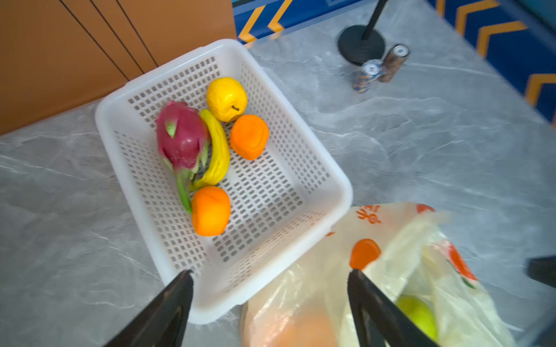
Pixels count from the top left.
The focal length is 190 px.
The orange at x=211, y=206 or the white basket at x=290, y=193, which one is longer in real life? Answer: the white basket
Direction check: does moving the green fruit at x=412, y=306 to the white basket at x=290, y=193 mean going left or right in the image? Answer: left
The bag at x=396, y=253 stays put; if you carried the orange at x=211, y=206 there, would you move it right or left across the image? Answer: right
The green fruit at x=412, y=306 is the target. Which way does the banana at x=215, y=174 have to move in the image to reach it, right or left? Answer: right
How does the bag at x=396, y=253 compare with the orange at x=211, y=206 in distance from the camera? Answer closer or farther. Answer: closer
